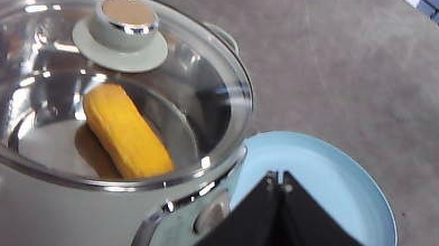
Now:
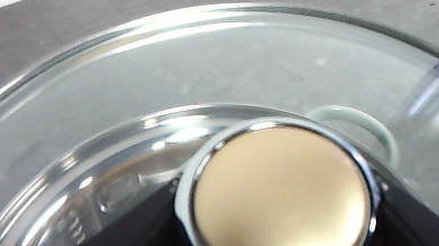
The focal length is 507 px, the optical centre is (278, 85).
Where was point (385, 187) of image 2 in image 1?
on the gripper
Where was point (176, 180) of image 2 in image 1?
moved
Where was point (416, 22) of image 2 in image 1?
[284, 29]
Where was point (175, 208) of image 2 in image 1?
moved
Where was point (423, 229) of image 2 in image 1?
on the gripper
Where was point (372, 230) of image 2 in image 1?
moved
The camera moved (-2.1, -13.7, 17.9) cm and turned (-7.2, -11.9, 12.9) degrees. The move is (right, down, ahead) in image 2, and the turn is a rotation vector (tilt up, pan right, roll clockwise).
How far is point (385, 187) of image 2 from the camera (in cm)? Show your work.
Same point in image 1: it moves with the camera, so can't triangulate
Estimated depth ≈ 11.7 cm
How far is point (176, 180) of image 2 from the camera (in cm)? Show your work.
Same point in image 1: it moved, so can't triangulate
Estimated depth ≈ 12.0 cm
